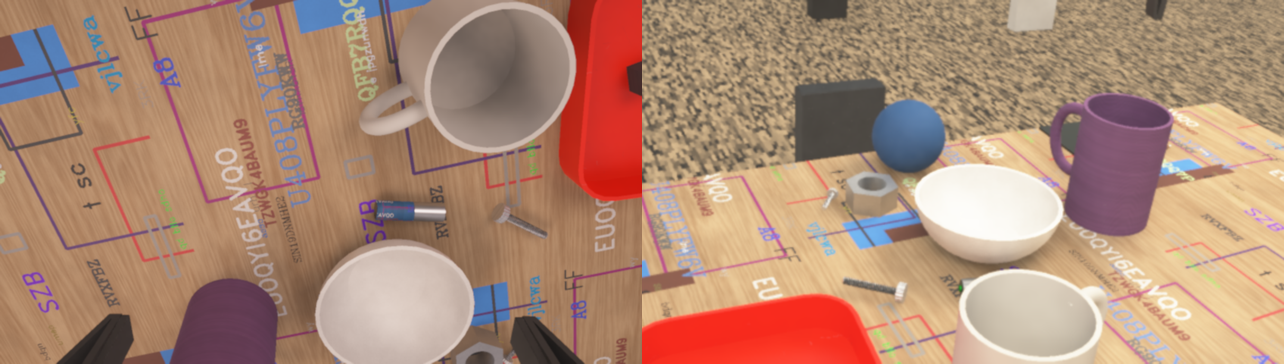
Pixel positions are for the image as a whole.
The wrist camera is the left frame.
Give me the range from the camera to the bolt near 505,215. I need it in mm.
365 mm

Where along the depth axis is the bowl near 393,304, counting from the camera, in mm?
408 mm

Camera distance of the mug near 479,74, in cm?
33.1 cm

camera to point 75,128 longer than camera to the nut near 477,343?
no

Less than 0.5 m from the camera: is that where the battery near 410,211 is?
yes

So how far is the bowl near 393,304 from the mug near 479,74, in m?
0.192 m

